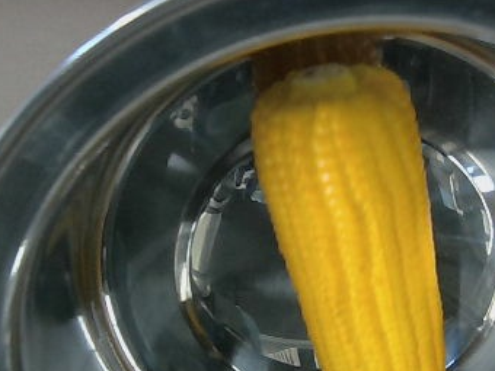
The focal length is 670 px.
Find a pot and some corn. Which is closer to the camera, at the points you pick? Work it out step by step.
Pot: at (112, 312), depth: about 25.1 cm
Corn: at (335, 127), depth: about 19.9 cm
Comparison: 19.9 < 25.1
Closer to the camera: corn
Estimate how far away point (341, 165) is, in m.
0.203
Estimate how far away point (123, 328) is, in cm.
25.8
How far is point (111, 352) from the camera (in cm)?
25.3
